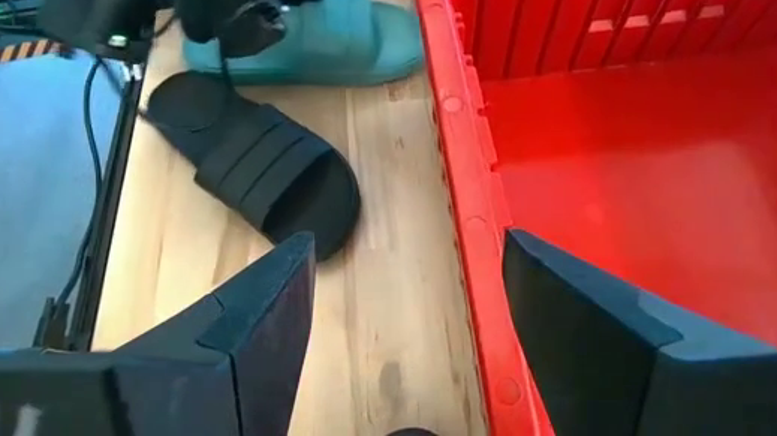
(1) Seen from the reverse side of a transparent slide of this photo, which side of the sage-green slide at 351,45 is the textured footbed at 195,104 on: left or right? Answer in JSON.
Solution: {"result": "right"}
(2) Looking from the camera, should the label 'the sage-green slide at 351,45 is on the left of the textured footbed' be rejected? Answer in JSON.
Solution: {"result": "yes"}
